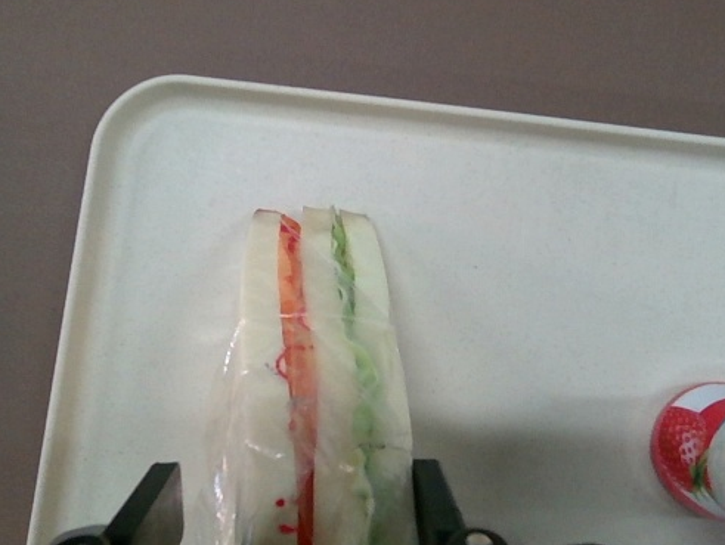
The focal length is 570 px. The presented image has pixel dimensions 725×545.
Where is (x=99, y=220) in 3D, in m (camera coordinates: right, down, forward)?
(-0.102, -0.020, 0.216)

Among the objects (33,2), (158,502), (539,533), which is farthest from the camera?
(33,2)

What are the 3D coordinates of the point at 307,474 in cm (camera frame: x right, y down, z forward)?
(-1.3, 4.6, 13.1)

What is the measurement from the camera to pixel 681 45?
0.233 meters

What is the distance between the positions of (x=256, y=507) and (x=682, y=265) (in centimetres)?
18.0

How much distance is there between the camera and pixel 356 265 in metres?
0.171

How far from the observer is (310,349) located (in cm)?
14.7

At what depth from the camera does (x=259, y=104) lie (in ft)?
0.730

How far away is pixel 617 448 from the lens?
0.213m

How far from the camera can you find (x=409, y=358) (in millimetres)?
216

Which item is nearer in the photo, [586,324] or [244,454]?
[244,454]

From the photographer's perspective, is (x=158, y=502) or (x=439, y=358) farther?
(x=439, y=358)

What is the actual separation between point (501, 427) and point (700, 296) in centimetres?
8.9

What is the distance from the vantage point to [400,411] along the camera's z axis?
14.8cm

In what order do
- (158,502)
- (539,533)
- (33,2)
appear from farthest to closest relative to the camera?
(33,2)
(539,533)
(158,502)

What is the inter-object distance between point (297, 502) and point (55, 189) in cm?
17.2

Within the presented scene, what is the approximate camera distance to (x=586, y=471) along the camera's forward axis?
0.212 metres

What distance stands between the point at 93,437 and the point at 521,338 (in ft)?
0.546

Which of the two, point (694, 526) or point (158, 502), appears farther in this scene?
point (694, 526)

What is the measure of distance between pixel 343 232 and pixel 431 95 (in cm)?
8.4

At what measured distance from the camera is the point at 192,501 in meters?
0.212

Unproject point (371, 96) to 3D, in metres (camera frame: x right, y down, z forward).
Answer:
(0.003, -0.071, 0.230)

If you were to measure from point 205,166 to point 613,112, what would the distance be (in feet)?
0.531
